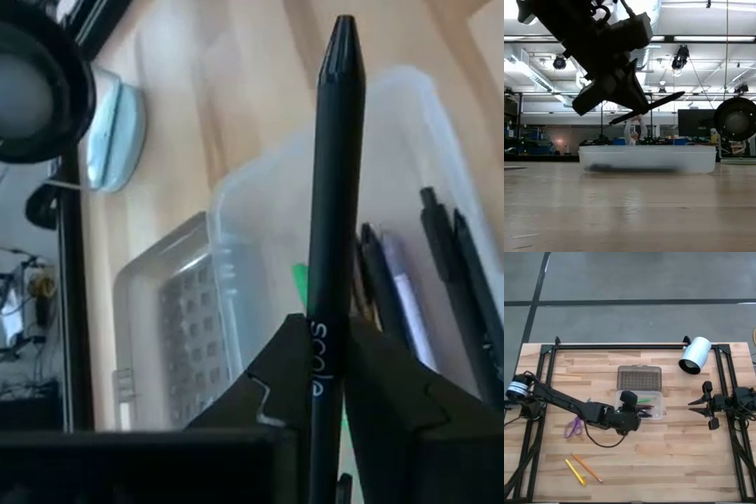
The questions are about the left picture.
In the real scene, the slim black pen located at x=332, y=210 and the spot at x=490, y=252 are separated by 92 mm, point to point.
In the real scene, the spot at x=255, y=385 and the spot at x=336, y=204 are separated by 32 mm, point to point.
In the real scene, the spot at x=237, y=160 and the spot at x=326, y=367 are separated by 238 mm, point to point.
